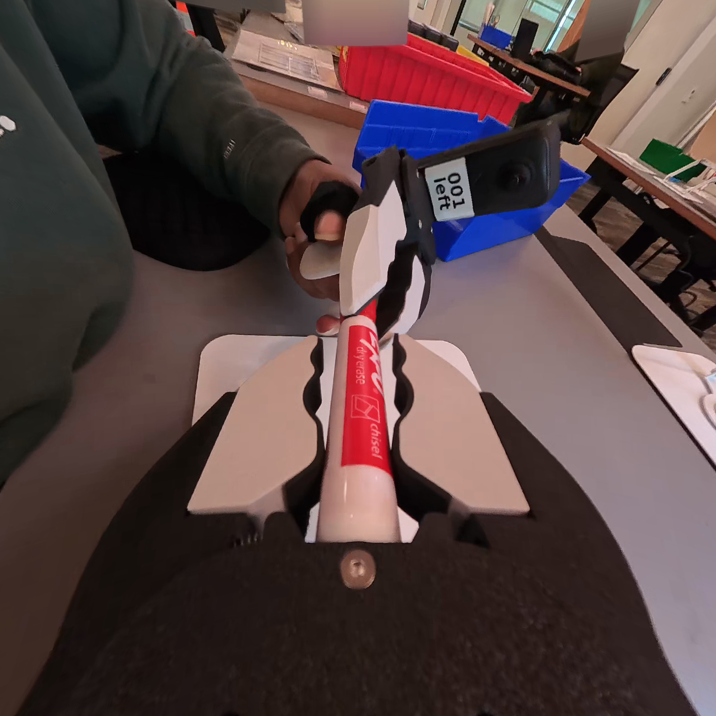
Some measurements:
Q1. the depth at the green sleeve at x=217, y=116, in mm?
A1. Somewhere near 255 mm.

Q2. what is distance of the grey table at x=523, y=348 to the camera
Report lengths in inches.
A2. Estimated at 13.0 in.

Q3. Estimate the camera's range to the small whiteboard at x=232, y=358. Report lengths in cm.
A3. The depth is 22.3 cm.

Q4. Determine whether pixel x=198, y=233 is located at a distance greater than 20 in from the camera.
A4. no

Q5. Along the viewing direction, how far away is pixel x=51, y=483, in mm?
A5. 153 mm, roughly.

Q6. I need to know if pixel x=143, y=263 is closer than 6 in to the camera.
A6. no

